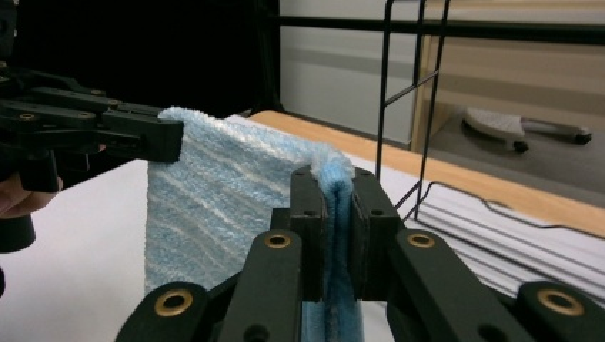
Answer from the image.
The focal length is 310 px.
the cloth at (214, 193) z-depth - 15.6cm
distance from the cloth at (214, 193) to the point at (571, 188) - 172.5cm
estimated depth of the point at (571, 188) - 135.9cm
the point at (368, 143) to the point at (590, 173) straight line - 146.4cm
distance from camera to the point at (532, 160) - 156.0cm
